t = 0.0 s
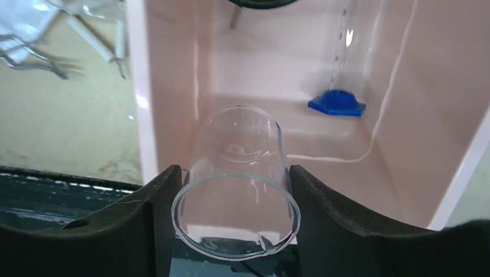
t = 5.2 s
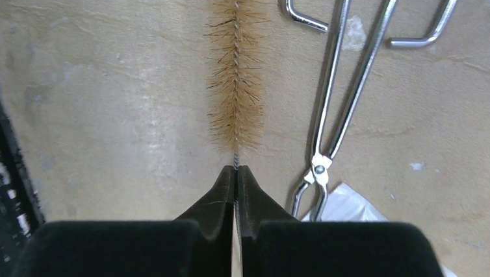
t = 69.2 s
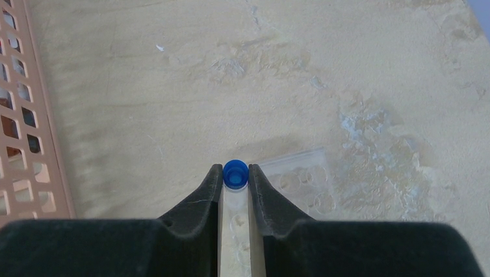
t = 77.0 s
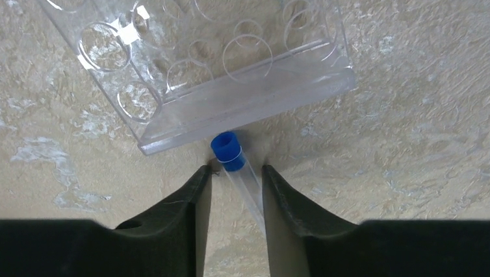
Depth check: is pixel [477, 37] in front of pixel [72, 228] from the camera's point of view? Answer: no
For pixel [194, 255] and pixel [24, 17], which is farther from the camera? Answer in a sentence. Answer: In terms of distance to the camera, between pixel [194, 255] and pixel [24, 17] the larger belongs to pixel [24, 17].
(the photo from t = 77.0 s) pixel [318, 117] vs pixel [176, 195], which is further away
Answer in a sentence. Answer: From the camera's viewpoint, the farther of pixel [318, 117] and pixel [176, 195] is pixel [318, 117].
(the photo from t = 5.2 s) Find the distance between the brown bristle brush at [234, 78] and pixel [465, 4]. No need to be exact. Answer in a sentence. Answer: Going straight from the brown bristle brush at [234, 78] to pixel [465, 4] covers 0.11 m.
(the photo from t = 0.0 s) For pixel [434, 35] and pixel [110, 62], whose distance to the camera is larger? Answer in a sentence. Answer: From the camera's viewpoint, the farther of pixel [434, 35] and pixel [110, 62] is pixel [110, 62].
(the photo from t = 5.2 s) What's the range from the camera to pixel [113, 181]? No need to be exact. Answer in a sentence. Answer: From the lens, pixel [113, 181] is about 0.16 m away.
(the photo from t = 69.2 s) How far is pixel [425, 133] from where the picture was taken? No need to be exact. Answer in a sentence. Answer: The estimated depth of pixel [425, 133] from the camera is 0.24 m.
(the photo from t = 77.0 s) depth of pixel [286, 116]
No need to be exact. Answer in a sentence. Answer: By my estimate, pixel [286, 116] is 0.13 m from the camera.
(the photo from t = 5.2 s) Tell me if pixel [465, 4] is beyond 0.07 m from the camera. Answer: yes
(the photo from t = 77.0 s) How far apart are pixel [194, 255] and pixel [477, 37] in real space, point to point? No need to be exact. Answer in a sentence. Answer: Measured point to point, pixel [194, 255] and pixel [477, 37] are 0.13 m apart.
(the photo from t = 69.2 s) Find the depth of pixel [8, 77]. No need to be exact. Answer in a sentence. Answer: Looking through the camera, pixel [8, 77] is about 0.18 m away.
